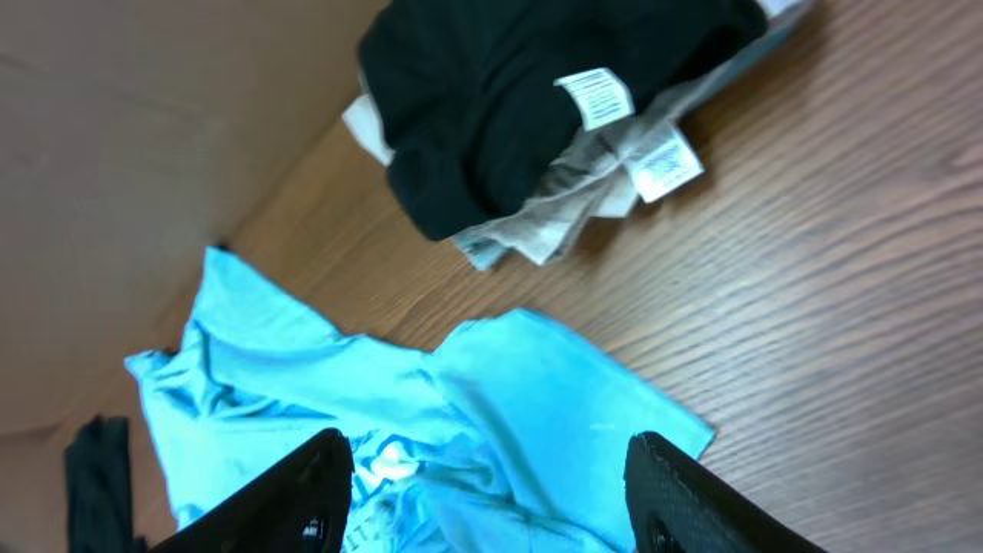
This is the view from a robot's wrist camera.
Q: in the gripper's own frame, how should the end effector translate to align with the small white tag at (595, 86)?
(A) right 5.2 cm, then down 5.3 cm (B) left 5.2 cm, then up 5.3 cm (C) left 5.2 cm, then down 5.3 cm (D) right 5.2 cm, then up 5.3 cm
D
Q: in the gripper's own frame, how should the end effector translate to align with the black garment at (466, 59)?
(A) left 1.6 cm, then up 6.4 cm (B) left 1.6 cm, then down 6.4 cm
A
How far is the black garment at (466, 59) beyond where the jaws currently end, along the gripper axis?
(A) 41.4 cm (B) 28.6 cm (C) 19.8 cm
B
